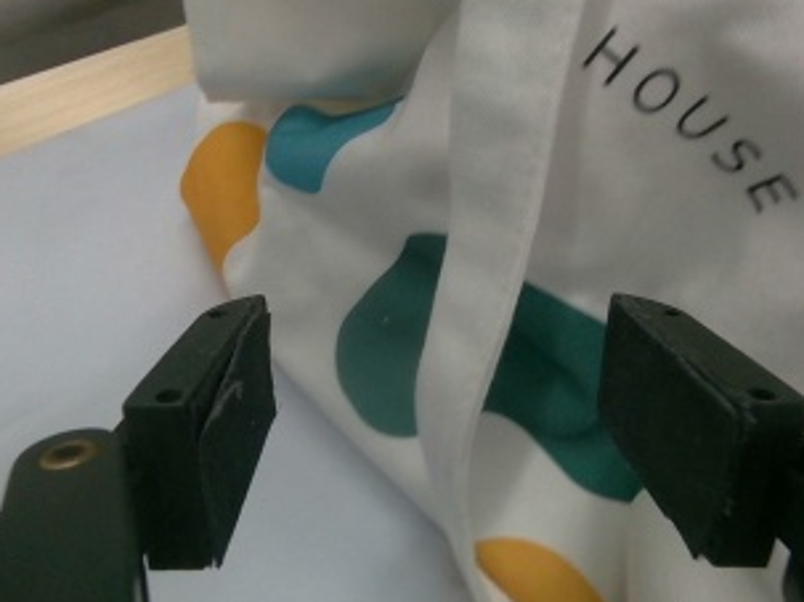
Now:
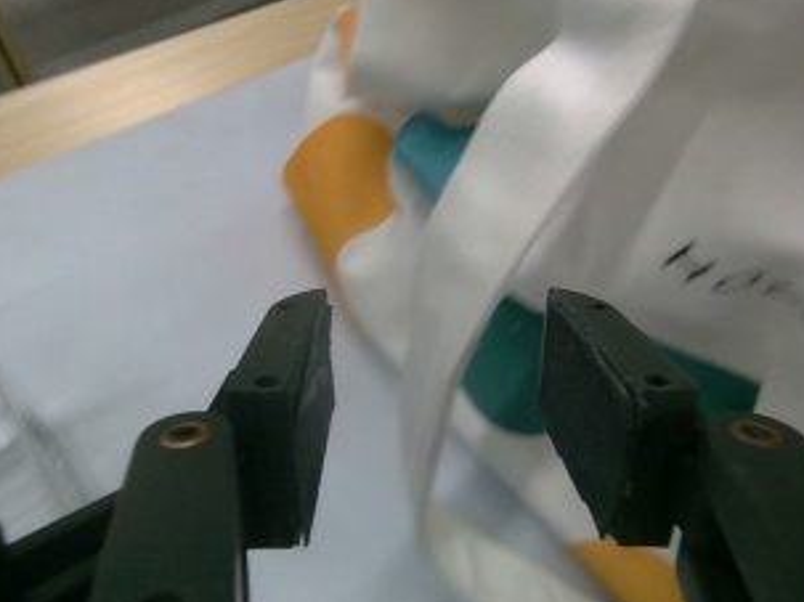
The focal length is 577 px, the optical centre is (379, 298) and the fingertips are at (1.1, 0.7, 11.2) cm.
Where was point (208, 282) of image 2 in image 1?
[100, 299]
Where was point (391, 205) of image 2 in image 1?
[259, 204]
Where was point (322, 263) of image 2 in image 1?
[215, 272]
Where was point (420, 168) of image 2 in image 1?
[293, 160]
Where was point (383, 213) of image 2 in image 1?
[256, 214]
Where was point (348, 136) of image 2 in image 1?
[232, 142]
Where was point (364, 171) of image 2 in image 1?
[245, 173]
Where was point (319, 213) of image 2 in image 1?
[211, 221]
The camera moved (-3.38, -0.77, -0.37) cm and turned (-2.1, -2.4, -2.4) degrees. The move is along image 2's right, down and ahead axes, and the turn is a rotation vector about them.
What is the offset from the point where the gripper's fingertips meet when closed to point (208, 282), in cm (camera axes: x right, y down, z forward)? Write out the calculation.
Match in image 1: (100, 299)
Lens distortion: small
Without the rotation = (100, 299) rotated by (2.1, 2.4, 2.4) degrees = (130, 267)
Disparity in x = 130 - 208 = -78 px
Pixels from centre = 130 - 379 = -249 px
Depth = (focal length * move right - pixels from centre * move ahead) / disparity = (577 * (-3.38) - (-249) * (-0.37)) / (-78) = (-1950.26 - 92.13) / (-78) = -2042.39 / (-78) = 26.2 cm
Right of the camera = (x - centre x) * depth / focal length = (208 - 379) * 26.2 / 577 = -7.8 cm
Down from the camera = (y - centre y) * depth / focal length = (282 - 298) * 26.2 / 577 = -0.7 cm
From the fingertips = (right, down, depth) - fingertips = (-7.8, -0.7, 26.2) - (1.1, 0.7, 11.2) = (-8.9, -1.4, 15.0) cm
Between the fingers? no
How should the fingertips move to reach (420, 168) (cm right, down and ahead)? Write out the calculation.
Match in image 1: (293, 160)
Lens distortion: small
Without the rotation = (293, 160) rotated by (2.1, 2.4, 2.4) degrees = (323, 135)
Disparity in x = 323 - 420 = -97 px
Pixels from centre = 323 - 379 = -56 px
Depth = (focal length * move right - pixels from centre * move ahead) / disparity = (577 * (-3.38) - (-56) * (-0.37)) / (-97) = (-1950.26 - 20.72) / (-97) = -1970.98 / (-97) = 20.3 cm
Right of the camera = (x - centre x) * depth / focal length = (420 - 379) * 20.3 / 577 = 1.4 cm
Down from the camera = (y - centre y) * depth / focal length = (168 - 298) * 20.3 / 577 = -4.6 cm
From the fingertips = (right, down, depth) - fingertips = (1.4, -4.6, 20.3) - (1.1, 0.7, 11.2) = (0.3, -5.3, 9.1) cm
Between the fingers? no
